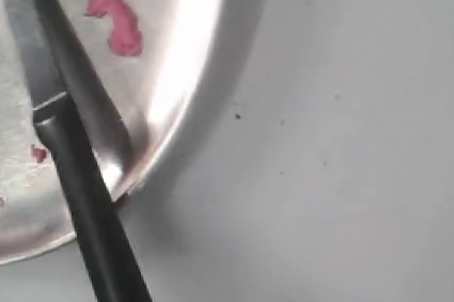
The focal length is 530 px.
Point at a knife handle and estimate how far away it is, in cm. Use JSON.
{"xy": [118, 281], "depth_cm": 19.0}
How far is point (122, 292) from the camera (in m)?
0.190
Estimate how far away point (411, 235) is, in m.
0.214
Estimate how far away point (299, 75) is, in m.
0.217
